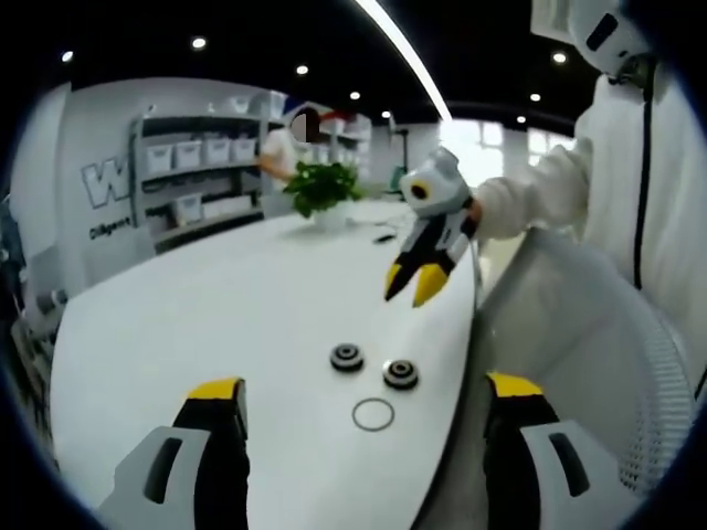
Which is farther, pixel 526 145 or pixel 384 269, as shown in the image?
pixel 526 145

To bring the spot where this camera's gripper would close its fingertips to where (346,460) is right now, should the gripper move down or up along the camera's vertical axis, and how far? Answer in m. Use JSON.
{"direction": "down", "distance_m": 0.117}

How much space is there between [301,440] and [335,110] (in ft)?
15.008

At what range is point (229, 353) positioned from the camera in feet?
0.972

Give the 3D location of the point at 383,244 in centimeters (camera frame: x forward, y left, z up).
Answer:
(79.8, -8.3, 9.2)

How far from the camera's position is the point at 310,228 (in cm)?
107.6

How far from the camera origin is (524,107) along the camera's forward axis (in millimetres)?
2765

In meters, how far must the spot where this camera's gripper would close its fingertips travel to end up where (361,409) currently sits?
0.143

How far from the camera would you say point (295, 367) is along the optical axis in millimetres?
284

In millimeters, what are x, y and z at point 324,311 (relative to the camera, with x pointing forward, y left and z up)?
(411, 63, -72)

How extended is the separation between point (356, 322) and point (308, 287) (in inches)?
6.63

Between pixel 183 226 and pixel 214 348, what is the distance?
211.8 centimetres

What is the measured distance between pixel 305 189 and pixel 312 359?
29.42 inches

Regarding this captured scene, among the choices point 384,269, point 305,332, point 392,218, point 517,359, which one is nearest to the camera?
point 517,359

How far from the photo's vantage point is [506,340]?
0.272 m

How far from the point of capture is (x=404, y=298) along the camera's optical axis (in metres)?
0.451

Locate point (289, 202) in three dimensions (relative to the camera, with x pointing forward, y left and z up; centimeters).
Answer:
(148.9, 46.9, 46.4)

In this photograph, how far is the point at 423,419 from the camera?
8.19 inches

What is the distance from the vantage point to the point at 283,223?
4.025 ft

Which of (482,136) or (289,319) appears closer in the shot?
(289,319)

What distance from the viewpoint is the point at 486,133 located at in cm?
389.6

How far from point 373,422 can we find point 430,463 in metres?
0.075

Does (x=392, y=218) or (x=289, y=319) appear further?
(x=392, y=218)

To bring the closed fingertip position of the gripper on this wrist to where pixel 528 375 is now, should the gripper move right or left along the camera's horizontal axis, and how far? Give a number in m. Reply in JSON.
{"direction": "right", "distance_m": 0.178}

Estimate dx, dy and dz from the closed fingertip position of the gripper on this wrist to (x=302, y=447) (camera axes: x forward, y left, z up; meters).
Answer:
(0.061, 0.060, -0.113)

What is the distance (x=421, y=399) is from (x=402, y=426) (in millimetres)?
44

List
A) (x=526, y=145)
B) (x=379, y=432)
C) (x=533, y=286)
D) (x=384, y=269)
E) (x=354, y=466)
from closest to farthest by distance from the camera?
(x=354, y=466)
(x=379, y=432)
(x=533, y=286)
(x=384, y=269)
(x=526, y=145)
